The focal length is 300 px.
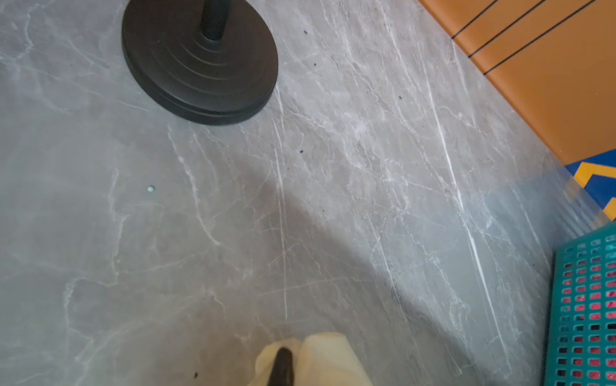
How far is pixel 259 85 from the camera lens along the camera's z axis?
23.1cm

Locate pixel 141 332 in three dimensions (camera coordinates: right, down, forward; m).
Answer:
(-0.094, 0.073, 0.162)

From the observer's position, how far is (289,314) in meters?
0.20

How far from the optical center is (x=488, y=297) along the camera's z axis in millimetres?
305

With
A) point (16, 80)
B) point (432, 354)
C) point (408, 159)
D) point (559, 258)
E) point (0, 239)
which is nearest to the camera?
point (0, 239)

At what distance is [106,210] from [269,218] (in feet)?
0.34

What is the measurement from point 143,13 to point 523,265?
1.426 ft

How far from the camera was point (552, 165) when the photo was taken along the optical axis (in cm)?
45.0

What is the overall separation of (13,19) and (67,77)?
4.5cm

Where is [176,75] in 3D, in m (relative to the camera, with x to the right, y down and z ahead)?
(-0.091, -0.075, 0.201)

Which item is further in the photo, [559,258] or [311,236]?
[559,258]

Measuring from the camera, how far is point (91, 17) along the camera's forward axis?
19.9 cm

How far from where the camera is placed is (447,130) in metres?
0.35

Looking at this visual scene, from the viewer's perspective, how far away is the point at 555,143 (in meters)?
0.49

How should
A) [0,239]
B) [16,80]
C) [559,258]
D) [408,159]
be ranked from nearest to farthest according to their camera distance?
1. [0,239]
2. [16,80]
3. [408,159]
4. [559,258]

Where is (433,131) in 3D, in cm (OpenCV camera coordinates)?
(14.0, -6.5, 34.2)

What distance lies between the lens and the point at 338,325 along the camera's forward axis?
219 millimetres

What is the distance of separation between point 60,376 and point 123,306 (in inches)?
1.50

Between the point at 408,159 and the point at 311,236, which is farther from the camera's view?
the point at 408,159

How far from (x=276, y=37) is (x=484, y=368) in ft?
1.11

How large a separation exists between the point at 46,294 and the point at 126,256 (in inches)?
1.54

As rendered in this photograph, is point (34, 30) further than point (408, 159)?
No

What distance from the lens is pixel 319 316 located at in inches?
8.45
